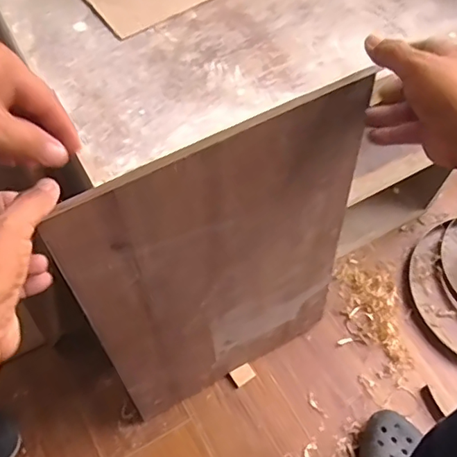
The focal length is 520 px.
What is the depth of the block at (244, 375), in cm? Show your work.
Edges: (232, 381), (252, 369)
True size ≈ 3.8 cm
Apparent size = √((252 − 232)² + (381 − 369)²) = 23 px
Depth = focal length × true size / apparent size = 520 × 3.8 / 23 = 85.9 cm
